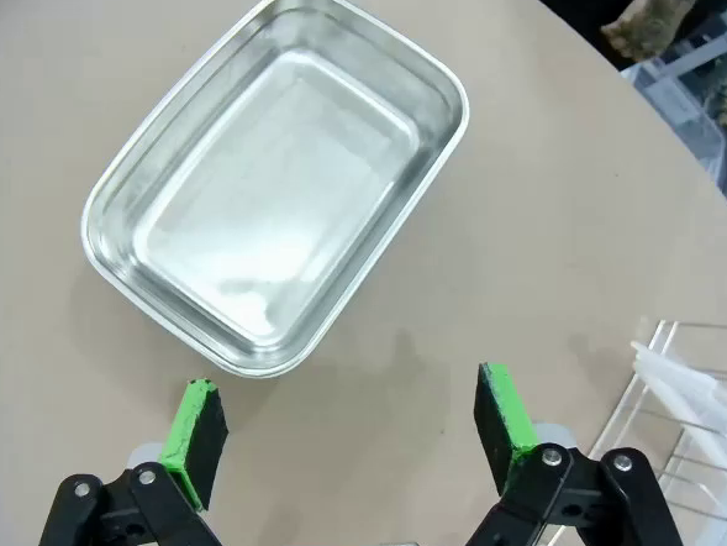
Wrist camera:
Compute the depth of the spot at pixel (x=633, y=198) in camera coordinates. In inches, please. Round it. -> The depth is 12 inches.
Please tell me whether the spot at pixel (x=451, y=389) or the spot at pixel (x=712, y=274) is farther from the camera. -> The spot at pixel (x=712, y=274) is farther.
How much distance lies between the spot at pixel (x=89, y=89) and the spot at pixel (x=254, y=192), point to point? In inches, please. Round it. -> Roughly 5 inches in a straight line.
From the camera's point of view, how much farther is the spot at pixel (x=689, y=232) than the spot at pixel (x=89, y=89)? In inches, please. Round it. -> 3 inches.
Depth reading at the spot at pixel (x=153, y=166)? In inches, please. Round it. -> The spot at pixel (x=153, y=166) sits about 9 inches away.
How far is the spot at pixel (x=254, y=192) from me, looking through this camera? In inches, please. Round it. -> 10 inches.
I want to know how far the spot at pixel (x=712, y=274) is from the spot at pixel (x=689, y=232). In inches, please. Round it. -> 2 inches or so.
